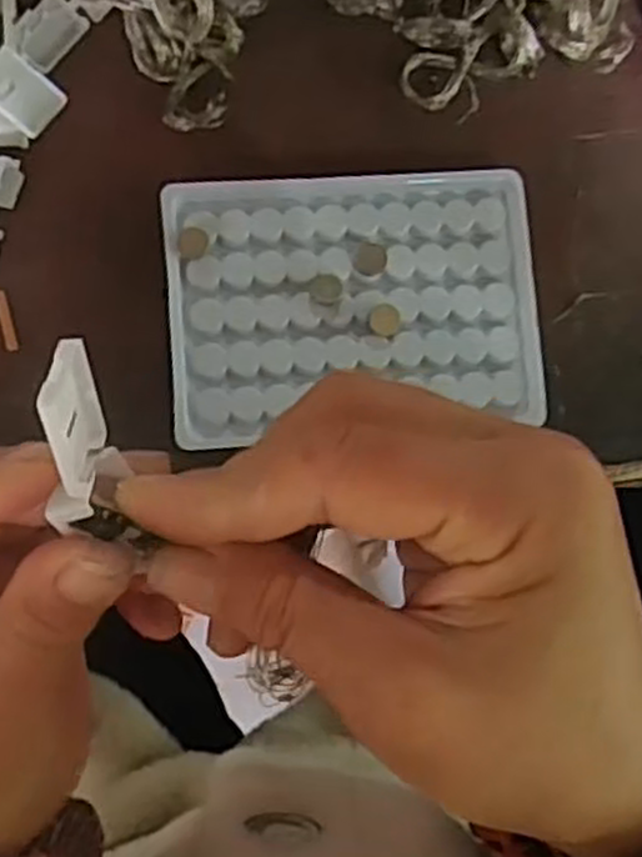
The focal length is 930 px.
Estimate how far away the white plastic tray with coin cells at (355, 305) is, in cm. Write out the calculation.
Endpoints: (168, 310), (537, 310)
Actual span ≈ 13.2 cm
Span in pixels = 537 − 168 = 369 px
Distance = focal length × actual span ÷ span in pixels = 930 × 13.2 ÷ 369 = 33.3 cm
